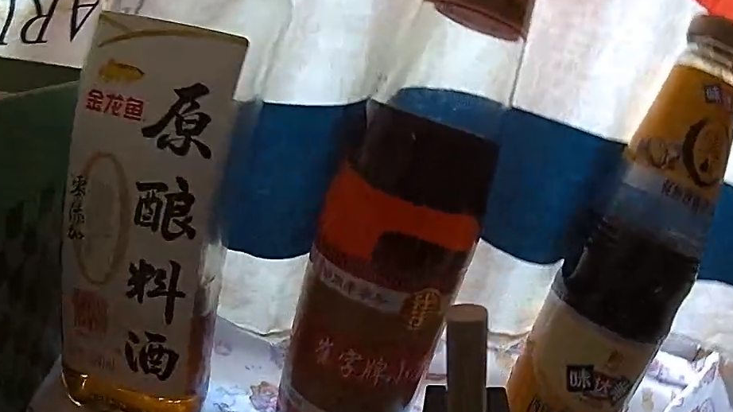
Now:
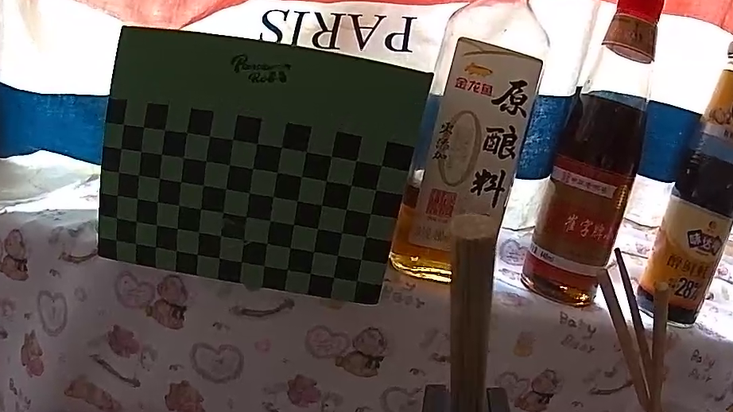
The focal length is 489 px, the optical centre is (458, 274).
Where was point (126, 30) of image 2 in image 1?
out of view
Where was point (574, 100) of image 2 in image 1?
[355, 112]
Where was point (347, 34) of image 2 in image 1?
[59, 22]
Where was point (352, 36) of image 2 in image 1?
[64, 23]
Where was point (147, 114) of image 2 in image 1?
out of view
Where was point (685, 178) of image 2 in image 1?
[580, 264]
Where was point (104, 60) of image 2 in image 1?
out of view
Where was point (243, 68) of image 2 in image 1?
out of view
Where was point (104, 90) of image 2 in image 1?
out of view
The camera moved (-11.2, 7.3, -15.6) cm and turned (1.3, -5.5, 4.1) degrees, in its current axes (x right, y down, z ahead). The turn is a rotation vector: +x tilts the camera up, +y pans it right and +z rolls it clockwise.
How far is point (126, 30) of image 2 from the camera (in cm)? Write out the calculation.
Same point in image 1: out of view, so can't triangulate
Estimated depth: about 18.5 cm
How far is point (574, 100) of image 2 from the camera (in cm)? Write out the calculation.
Same point in image 1: (355, 112)
Lens distortion: too large to triangulate
Estimated depth: about 33.3 cm
